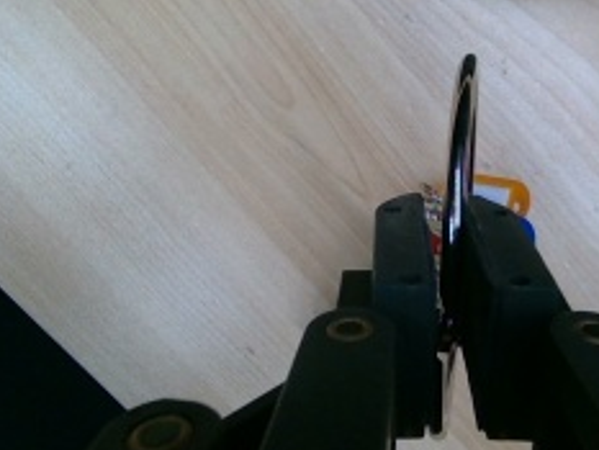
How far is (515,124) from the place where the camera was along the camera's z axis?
0.23 m

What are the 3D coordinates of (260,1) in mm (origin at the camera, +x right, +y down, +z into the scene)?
(-15, -91, 232)

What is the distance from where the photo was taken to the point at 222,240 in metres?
0.24

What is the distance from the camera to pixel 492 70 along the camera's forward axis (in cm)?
23.0

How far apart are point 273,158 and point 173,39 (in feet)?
0.20

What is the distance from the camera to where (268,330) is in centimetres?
24.2

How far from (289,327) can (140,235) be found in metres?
0.07

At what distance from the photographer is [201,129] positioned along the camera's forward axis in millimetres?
237

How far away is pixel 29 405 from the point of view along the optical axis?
0.817 feet

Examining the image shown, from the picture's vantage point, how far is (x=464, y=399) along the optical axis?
0.787ft

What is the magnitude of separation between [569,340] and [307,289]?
178 mm

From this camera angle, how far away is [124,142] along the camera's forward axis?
23.8 centimetres

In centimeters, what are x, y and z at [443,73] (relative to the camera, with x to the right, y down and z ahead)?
(6.1, -6.5, 23.1)

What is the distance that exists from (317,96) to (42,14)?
0.361 feet
